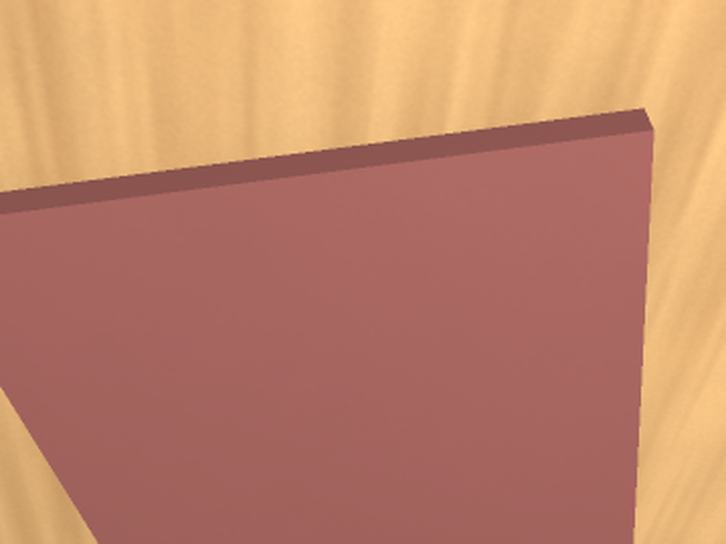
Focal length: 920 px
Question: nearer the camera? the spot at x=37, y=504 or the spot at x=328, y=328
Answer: the spot at x=328, y=328

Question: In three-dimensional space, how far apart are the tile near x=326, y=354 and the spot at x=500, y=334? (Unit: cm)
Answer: Looks like 2.7cm.

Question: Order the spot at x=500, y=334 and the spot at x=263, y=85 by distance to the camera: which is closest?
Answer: The spot at x=263, y=85 is nearer the lens.

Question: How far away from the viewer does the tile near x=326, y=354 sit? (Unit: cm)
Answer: 14.1cm from the camera.

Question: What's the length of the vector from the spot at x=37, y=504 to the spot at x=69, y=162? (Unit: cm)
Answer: My estimate is 7.9cm.

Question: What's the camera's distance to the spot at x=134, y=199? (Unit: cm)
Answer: It's roughly 12.2cm from the lens.

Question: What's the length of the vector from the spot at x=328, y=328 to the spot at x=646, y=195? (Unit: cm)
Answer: 5.0cm

